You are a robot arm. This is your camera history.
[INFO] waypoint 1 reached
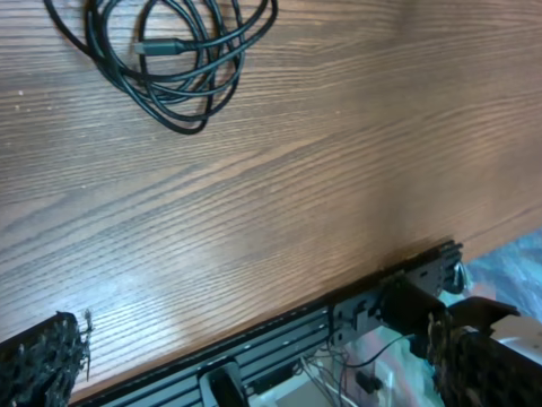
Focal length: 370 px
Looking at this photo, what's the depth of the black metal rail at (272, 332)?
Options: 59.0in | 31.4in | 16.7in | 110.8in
16.7in
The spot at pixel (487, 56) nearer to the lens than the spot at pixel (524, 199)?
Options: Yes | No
Yes
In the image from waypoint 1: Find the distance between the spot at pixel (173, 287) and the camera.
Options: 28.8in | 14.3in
14.3in
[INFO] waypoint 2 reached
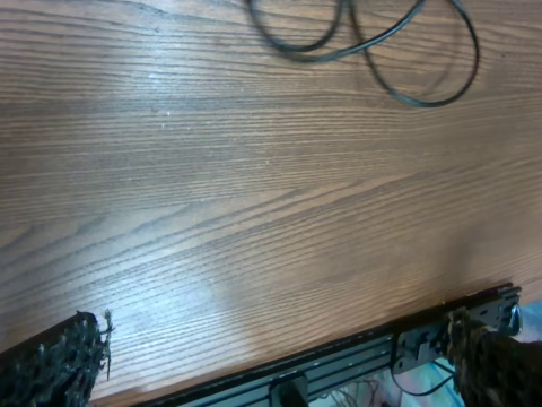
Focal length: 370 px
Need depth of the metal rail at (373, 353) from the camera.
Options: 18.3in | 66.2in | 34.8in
18.3in
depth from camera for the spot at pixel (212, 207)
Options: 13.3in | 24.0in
13.3in
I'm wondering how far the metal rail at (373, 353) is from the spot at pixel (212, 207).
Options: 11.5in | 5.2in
11.5in
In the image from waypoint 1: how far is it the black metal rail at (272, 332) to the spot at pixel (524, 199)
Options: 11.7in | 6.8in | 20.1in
20.1in
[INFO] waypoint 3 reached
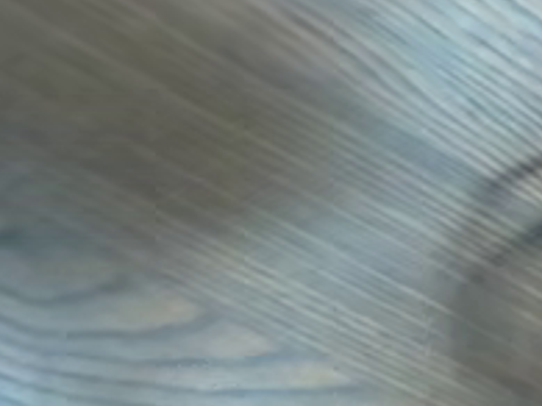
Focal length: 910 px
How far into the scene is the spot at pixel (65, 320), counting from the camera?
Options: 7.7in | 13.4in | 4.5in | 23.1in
13.4in
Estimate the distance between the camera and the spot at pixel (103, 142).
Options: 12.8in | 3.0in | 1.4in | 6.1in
12.8in
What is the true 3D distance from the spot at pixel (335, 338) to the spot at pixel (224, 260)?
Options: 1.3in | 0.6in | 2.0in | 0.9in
2.0in
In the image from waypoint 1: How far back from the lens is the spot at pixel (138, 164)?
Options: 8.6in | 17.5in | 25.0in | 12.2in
12.2in
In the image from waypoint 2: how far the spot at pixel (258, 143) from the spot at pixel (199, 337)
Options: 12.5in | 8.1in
8.1in
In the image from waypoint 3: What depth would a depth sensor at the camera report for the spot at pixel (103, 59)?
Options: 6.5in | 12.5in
12.5in
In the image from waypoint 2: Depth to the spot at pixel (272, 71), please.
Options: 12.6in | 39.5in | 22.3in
12.6in
